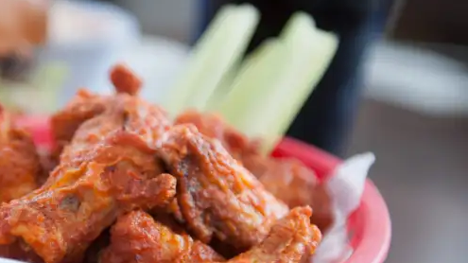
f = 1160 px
how far is the celery stick located at (278, 80) from the surface at (59, 128) in real life
I need it in m. No need to be exact. Just the number.
Answer: 0.12
What distance separates the surface at (325, 141) from the surface at (54, 53) (m)? No need to be exact. Just the number.
Answer: 0.19
From where this photo was taken, how far away is the celery stick located at (278, 80) (m)? No need to be exact. Just the number.
Answer: 0.49
What's the distance from my viewpoint to the surface at (22, 148) (m)? No need to be exact. Just the number.
Answer: 0.41
